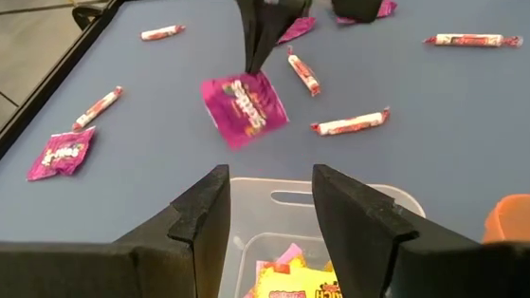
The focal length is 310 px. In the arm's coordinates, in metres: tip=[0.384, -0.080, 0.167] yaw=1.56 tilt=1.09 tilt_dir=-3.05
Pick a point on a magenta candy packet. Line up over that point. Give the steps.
Magenta candy packet: at (391, 7)
Where the gripper would land: (297, 284)
Error right in the image ≈ 0.169 m
Error up in the image ≈ 0.352 m
Image right, in the arm's axes = (cos(yaw), sin(yaw)) = (cos(1.56), sin(1.56)) = (0.011, 1.000)
Image up, in the arm's axes = (-sin(yaw), cos(yaw)) = (-1.000, 0.011)
Move = error right × image right + error up × image up = 0.169 × (0.011, 1.000) + 0.352 × (-1.000, 0.011) = (-0.350, 0.173) m
Goal = tip + move = (0.384, -0.080) + (-0.350, 0.173) = (0.034, 0.093) m
Distance to move = √((-0.350)² + 0.173²) = 0.390 m
Lined up to begin with (within 0.02 m)? 0.390 ≥ 0.02, so no
